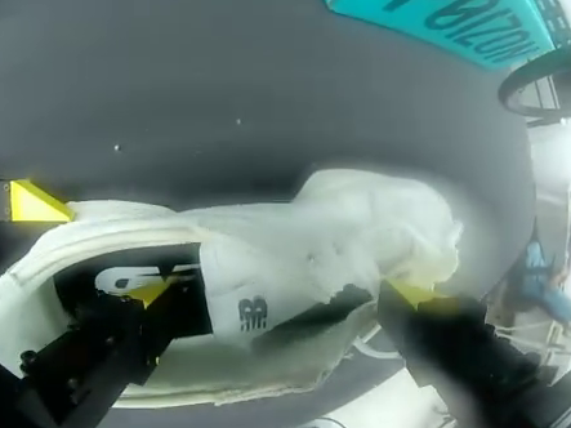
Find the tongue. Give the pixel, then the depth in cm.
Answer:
[268, 282], 9.9 cm

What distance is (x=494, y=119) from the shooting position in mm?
350

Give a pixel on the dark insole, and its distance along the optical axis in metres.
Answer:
(126,280), 0.112 metres

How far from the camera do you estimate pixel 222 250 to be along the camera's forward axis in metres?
0.09

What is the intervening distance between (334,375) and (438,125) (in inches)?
11.37

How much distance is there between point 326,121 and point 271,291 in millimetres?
148

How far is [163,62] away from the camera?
14.8 centimetres

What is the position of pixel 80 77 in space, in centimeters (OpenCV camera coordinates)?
(-13.6, -8.5, 12.4)

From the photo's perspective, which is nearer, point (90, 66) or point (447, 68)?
point (90, 66)

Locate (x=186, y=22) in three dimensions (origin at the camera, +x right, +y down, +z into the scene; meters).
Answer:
(-0.073, -0.135, 0.150)

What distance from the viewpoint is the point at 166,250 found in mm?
119

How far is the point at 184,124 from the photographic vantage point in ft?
0.52

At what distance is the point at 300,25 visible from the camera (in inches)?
7.39

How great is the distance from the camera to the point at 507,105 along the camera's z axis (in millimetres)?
392

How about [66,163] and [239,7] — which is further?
[239,7]

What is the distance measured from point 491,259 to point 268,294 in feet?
1.43

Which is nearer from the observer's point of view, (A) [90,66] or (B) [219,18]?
(A) [90,66]

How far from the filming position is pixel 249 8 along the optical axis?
168 mm

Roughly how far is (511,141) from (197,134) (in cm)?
56.7
